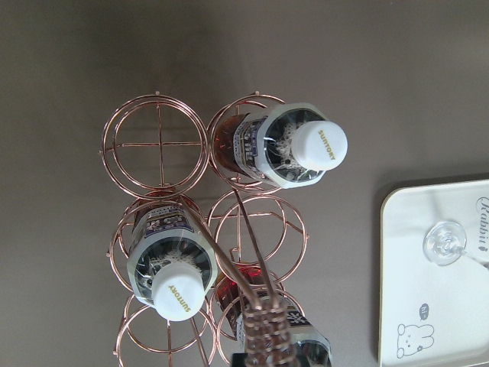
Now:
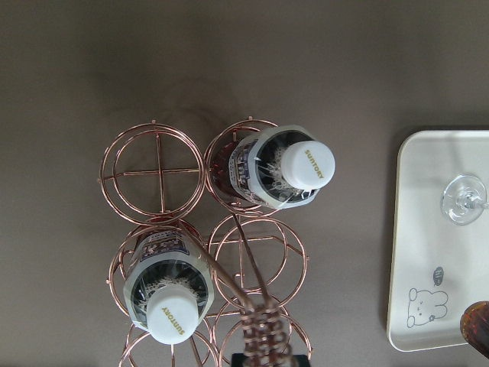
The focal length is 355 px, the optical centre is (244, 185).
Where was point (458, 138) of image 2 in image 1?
[438, 190]
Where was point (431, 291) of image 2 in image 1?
[418, 325]
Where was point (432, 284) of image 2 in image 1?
[419, 318]
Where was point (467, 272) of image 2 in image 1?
[451, 306]
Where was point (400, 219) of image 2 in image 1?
[386, 265]
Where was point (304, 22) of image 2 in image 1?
[289, 100]
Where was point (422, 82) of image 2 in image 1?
[401, 142]
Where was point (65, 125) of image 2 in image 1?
[80, 209]
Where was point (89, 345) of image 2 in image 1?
out of view
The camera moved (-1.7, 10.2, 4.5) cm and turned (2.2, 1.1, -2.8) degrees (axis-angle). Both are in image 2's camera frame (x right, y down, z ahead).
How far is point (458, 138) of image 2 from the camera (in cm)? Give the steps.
In image 1: (438, 190)
Lens distortion: small
Without the rotation = (438, 190) rotated by (-2.2, -1.1, 2.8) degrees = (429, 213)
Parallax in y = 213 - 138 = 75 px
Pixels from centre = 213 - 185 = 28 px
Depth = (focal length · move down - pixels from centre · move ahead) / parallax = (355 · 10.2 - 28 · 4.5) / 75 = (3621 - 126) / 75 = 3495 / 75 = 46.6 cm
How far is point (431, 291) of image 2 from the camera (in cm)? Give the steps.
In image 1: (418, 325)
Lens distortion: small
Without the rotation = (418, 325) rotated by (-2.2, -1.1, 2.8) degrees = (405, 348)
Parallax in y = 348 - 291 = 57 px
Pixels from centre = 348 - 185 = 163 px
Depth = (focal length · move down - pixels from centre · move ahead) / parallax = (355 · 10.2 - 163 · 4.5) / 57 = (3621 - 733.5) / 57 = 2887.5 / 57 = 50.7 cm
